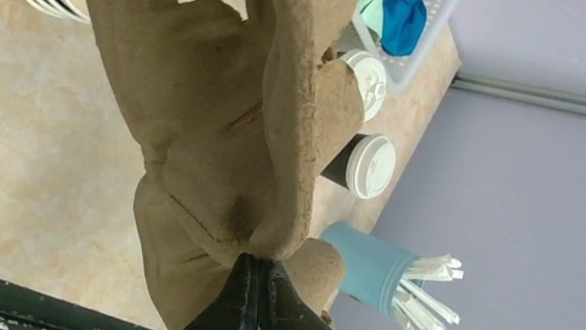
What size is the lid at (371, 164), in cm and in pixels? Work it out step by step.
Physical size ≈ 8.5 cm
Opposite edges: (363, 197), (379, 135)
Size in pixels = sqrt((379 - 363)^2 + (197 - 135)^2) = 64 px
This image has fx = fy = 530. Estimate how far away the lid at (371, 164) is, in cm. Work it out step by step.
Distance from the camera = focal length * physical size / size in pixels = 530 * 8.5 / 64 = 70.4 cm
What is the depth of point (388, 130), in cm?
93.9
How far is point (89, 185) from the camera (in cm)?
52.6
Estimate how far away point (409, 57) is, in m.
0.719
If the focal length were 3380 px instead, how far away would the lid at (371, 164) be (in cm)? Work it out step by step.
Distance from the camera = focal length * physical size / size in pixels = 3380 * 8.5 / 64 = 448.9 cm
